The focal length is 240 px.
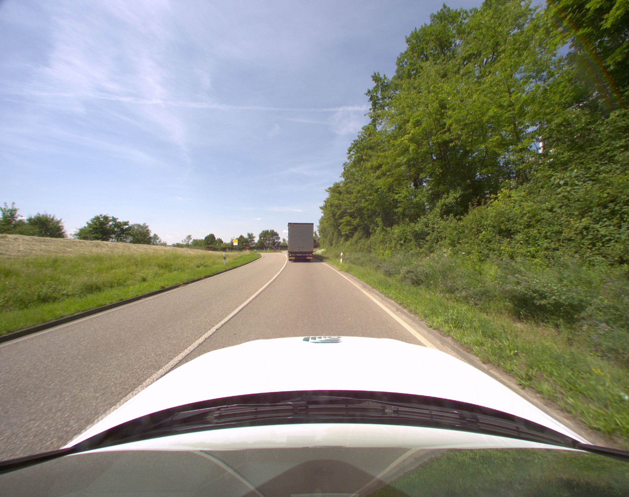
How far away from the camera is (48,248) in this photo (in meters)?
11.5

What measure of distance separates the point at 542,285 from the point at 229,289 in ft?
28.3

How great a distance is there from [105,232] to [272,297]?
7500 centimetres

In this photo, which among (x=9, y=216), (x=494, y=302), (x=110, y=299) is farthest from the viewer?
(x=9, y=216)

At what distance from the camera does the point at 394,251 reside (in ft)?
50.7

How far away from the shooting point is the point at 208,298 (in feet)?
24.3

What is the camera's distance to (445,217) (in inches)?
431

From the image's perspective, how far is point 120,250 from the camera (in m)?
15.7

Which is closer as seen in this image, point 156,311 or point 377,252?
point 156,311

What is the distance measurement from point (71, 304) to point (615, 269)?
11.8 m

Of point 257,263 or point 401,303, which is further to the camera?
point 257,263

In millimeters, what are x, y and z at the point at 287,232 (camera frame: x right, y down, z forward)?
(-3136, -1450, 23263)

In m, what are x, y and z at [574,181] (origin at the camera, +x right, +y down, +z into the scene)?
(6.24, -1.58, 5.75)

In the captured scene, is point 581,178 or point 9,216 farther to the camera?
point 9,216

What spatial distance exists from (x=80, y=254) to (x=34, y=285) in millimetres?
4745

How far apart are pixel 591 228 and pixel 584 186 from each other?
1418 millimetres

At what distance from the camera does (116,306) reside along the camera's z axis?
21.8 feet

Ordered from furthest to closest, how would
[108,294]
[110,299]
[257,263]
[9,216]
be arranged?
[9,216] → [257,263] → [108,294] → [110,299]

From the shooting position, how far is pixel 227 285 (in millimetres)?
9954

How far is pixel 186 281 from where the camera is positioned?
10652 mm

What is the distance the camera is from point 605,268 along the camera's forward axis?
438 cm

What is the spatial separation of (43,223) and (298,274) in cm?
4934

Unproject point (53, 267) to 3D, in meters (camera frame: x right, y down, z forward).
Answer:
(-10.21, 0.77, 9.07)
